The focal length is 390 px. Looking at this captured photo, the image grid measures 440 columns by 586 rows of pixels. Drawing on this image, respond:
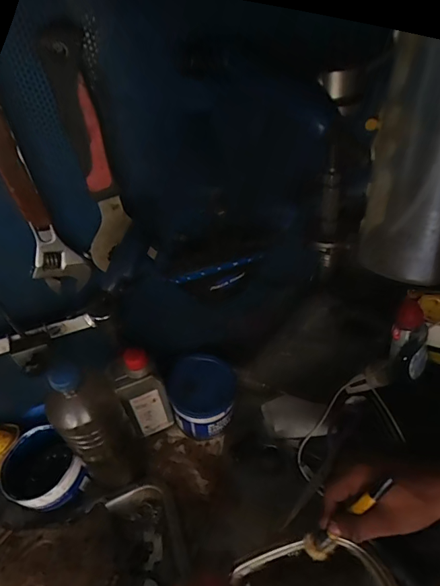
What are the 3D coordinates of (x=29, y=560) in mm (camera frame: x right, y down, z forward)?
(-232, 326, 471)

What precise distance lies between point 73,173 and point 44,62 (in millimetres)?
97

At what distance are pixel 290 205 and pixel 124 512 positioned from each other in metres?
0.463

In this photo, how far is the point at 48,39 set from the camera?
0.308m

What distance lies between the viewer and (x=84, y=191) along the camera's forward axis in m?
0.398

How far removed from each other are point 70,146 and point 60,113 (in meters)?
0.029

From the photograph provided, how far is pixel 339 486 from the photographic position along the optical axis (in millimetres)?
426

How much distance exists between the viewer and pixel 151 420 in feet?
1.933

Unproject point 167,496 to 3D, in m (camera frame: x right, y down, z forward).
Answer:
(-0.071, 0.279, 0.529)

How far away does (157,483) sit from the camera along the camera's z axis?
1.759 feet

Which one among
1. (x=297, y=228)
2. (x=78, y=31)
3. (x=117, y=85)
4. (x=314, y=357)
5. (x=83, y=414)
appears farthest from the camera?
(x=314, y=357)

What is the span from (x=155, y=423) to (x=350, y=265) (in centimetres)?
37.8

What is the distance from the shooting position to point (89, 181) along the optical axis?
391mm

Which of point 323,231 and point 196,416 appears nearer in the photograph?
point 323,231

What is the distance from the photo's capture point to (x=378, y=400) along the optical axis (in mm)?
580

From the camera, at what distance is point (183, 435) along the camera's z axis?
0.624 meters

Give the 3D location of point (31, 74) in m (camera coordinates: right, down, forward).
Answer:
(-0.163, -0.188, 0.333)

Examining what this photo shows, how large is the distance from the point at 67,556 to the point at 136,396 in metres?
0.200

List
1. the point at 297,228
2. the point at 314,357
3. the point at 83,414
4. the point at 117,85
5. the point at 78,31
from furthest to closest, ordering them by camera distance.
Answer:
the point at 314,357 > the point at 297,228 > the point at 83,414 > the point at 117,85 > the point at 78,31

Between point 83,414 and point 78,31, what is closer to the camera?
point 78,31

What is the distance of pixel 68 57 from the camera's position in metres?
0.315

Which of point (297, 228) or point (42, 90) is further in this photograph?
point (297, 228)

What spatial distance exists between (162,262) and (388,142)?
0.291m
